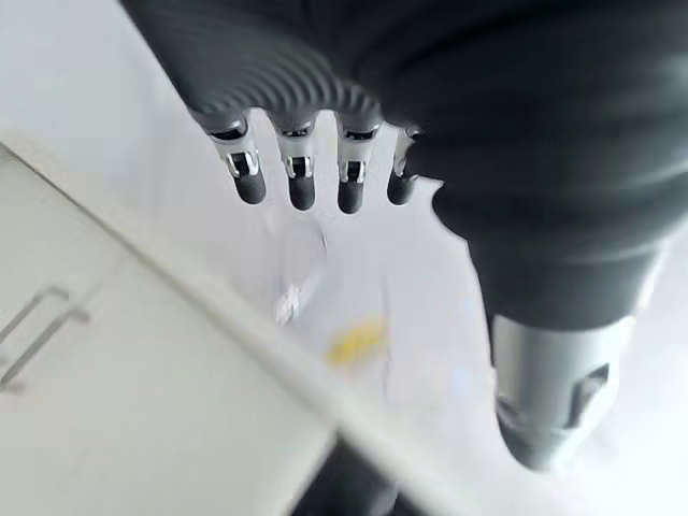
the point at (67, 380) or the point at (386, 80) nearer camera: the point at (386, 80)
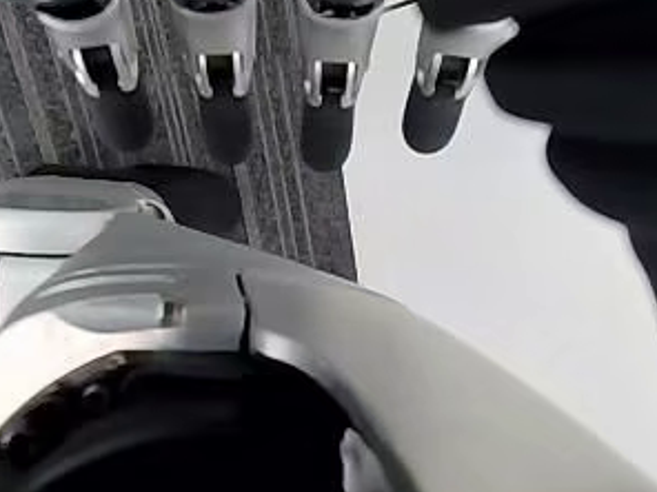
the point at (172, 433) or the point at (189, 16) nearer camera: the point at (172, 433)
